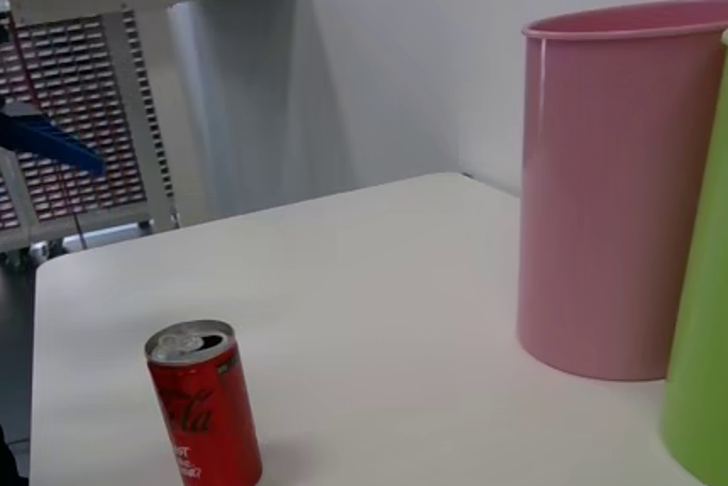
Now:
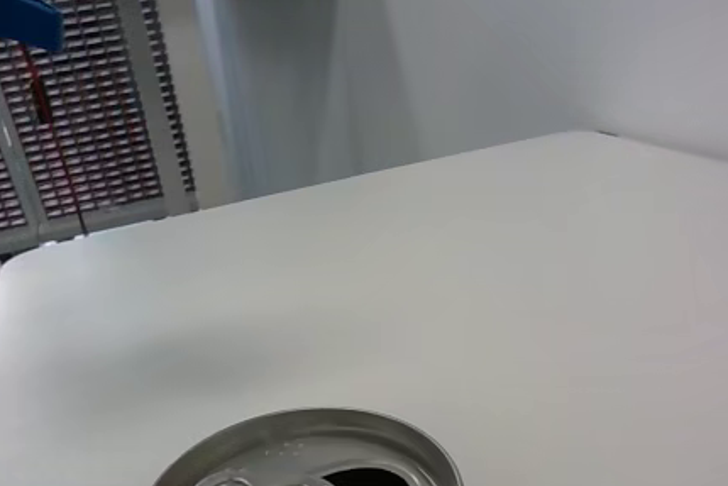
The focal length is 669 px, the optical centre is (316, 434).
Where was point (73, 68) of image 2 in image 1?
[63, 83]
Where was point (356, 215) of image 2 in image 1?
[279, 235]
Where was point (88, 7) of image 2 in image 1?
[78, 27]
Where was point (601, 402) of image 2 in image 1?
[379, 342]
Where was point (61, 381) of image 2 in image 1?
[89, 337]
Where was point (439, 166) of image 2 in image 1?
[344, 198]
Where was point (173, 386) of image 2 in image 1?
hidden
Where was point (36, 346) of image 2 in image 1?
[71, 318]
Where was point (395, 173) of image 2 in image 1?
[313, 203]
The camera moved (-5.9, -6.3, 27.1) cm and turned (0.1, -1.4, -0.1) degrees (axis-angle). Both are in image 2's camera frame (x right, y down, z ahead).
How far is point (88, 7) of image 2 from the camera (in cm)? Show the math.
In image 1: (78, 27)
Lens distortion: too large to triangulate
Depth by eye ≈ 274.6 cm
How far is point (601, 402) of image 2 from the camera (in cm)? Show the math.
In image 1: (379, 342)
Lens distortion: small
With the camera's turn undone = (379, 342) rotated by (-0.1, 1.4, 0.1) degrees = (396, 343)
Shift in x = 396 - 601 = -205 px
Pixels from centre = 396 - 316 = 80 px
Depth = (focal length × move right - pixels from centre × move ahead) / shift = (669 × (-5.9) - 80 × 27.1) / (-205) = (-3947.1 - 2168) / (-205) = -6115.1 / (-205) = 29.8 cm
